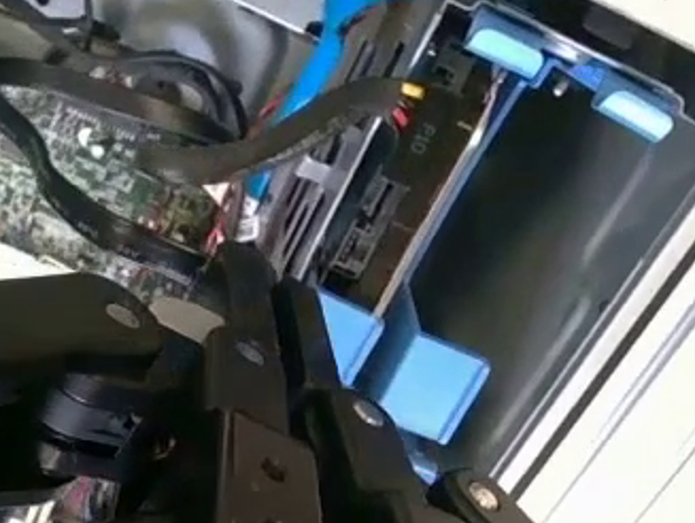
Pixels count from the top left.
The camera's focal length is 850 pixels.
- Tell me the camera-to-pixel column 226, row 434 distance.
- 9.5 centimeters
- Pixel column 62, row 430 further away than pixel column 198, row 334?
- no
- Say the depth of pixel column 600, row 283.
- 22.5 centimeters
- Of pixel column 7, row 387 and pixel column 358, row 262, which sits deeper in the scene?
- pixel column 358, row 262
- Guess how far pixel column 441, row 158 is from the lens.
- 20.7 centimeters
